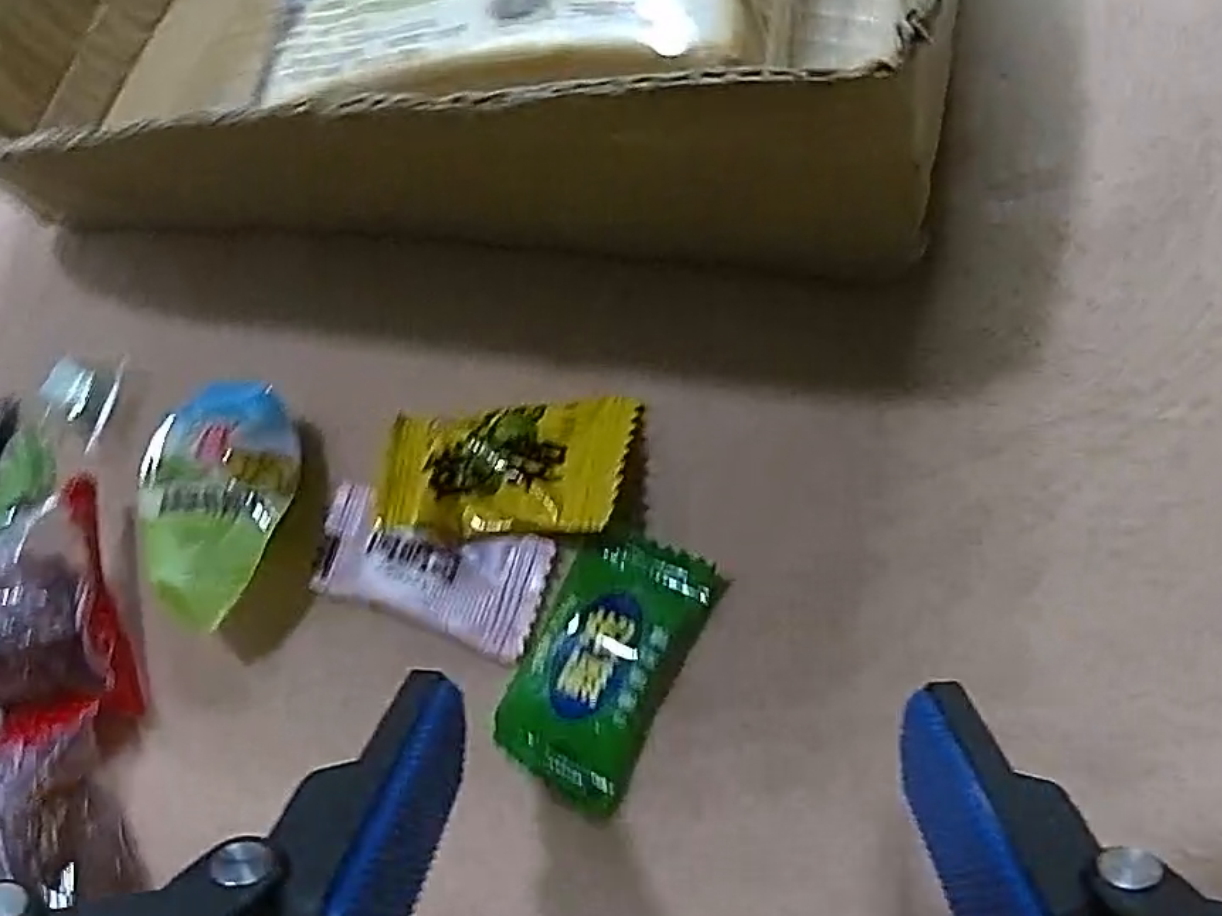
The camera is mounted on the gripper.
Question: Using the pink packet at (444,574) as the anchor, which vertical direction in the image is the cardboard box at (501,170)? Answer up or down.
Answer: Up.

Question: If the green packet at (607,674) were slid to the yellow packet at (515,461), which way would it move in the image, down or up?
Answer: Up.

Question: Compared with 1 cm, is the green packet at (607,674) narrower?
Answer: No.

